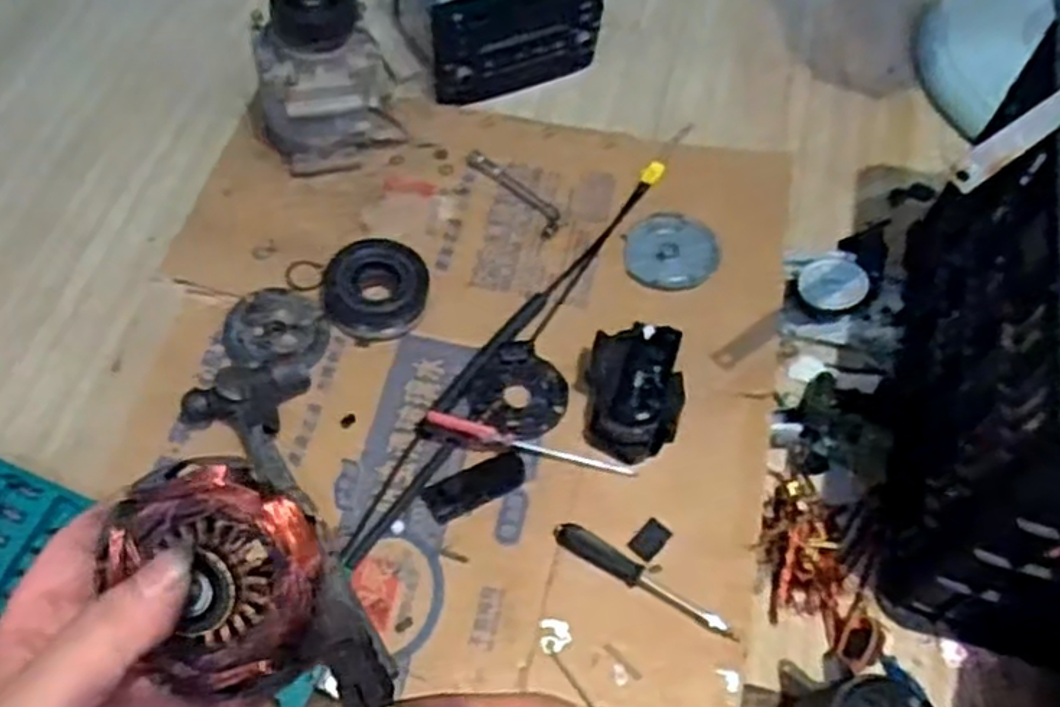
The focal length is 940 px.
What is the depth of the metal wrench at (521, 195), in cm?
103.8
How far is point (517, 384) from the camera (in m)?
0.90
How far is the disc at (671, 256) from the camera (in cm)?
100.2
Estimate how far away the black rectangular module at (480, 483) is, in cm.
87.6
